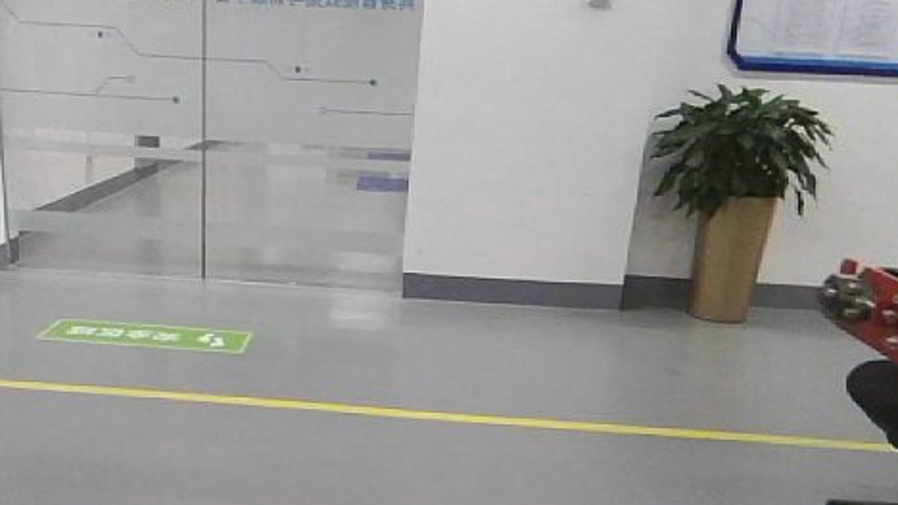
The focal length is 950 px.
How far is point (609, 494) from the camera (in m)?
2.35
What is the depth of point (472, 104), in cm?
394.3
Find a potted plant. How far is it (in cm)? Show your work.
Position in the image: (743, 146)
Edges: (690, 302), (757, 89)
Span in pixels = sqrt((757 - 690)^2 + (302 - 89)^2) = 223 px
Real span ≈ 88.7 cm
Distance from the camera = focal length * real span / span in pixels = 950 * 88.7 / 223 = 377.9 cm
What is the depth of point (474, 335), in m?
3.66
